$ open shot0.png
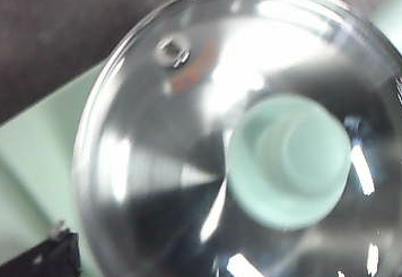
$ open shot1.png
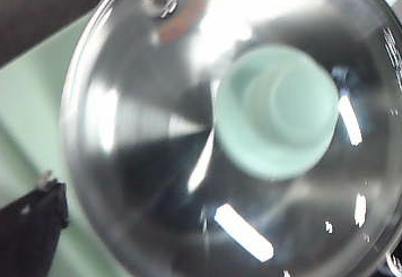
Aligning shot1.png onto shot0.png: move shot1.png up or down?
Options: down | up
down
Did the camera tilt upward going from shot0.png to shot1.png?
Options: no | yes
no
